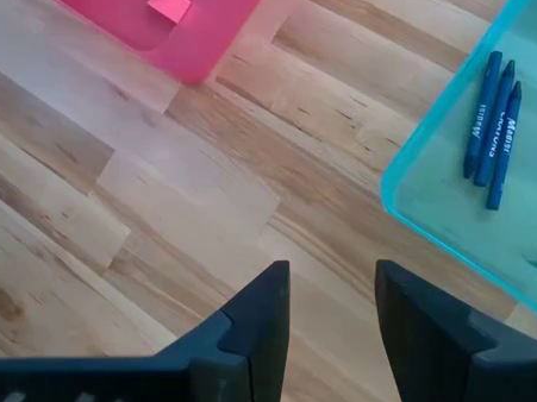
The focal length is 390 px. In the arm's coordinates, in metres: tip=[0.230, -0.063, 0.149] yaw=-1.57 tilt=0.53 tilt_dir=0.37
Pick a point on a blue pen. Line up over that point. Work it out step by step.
Blue pen: pixel (495, 58)
Spot straight below the gripper: (364, 266)
Error right in the picture ~ 0.091 m
Error up in the picture ~ 0.141 m
Picture right, in the arm's axes = (cos(yaw), sin(yaw)) = (cos(-1.57), sin(-1.57)) = (0.001, -1.000)
Picture up, in the arm's axes = (-sin(yaw), cos(yaw)) = (1.000, 0.001)
Move = error right * picture right + error up * picture up = 0.091 * (0.001, -1.000) + 0.141 * (1.000, 0.001) = (0.141, -0.091) m
Target = tip + move = (0.230, -0.063) + (0.141, -0.091) = (0.371, -0.154) m
Distance to move = sqrt(0.141**2 + (-0.091)**2) = 0.168 m
Lined up before moving (within 0.02 m)? 0.168 >= 0.02, so no
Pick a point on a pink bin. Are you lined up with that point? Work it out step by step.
Pink bin: pixel (178, 29)
Spot straight below the gripper: (364, 266)
Error right in the picture ~ -0.108 m
Error up in the picture ~ 0.145 m
Picture right, in the arm's axes = (cos(yaw), sin(yaw)) = (cos(-1.57), sin(-1.57)) = (0.001, -1.000)
Picture up, in the arm's axes = (-sin(yaw), cos(yaw)) = (1.000, 0.001)
Move = error right * picture right + error up * picture up = -0.108 * (0.001, -1.000) + 0.145 * (1.000, 0.001) = (0.145, 0.108) m
Target = tip + move = (0.230, -0.063) + (0.145, 0.108) = (0.375, 0.045) m
Distance to move = sqrt(0.145**2 + 0.108**2) = 0.181 m
Lined up (within 0.02 m)? 0.181 >= 0.02, so no
